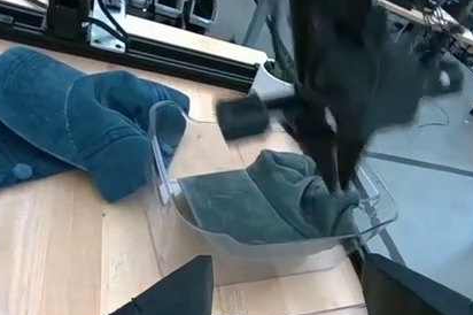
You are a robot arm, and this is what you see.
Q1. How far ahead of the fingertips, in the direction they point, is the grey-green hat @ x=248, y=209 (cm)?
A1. Approximately 23.9 cm.

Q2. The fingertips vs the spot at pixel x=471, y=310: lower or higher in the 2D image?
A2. The fingertips are higher in the 2D image.

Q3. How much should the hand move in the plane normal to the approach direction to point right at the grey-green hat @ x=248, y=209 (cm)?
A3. Move the gripper 1.2 cm to the left and 7.4 cm down.

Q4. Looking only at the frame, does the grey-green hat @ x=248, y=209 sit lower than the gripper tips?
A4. No.

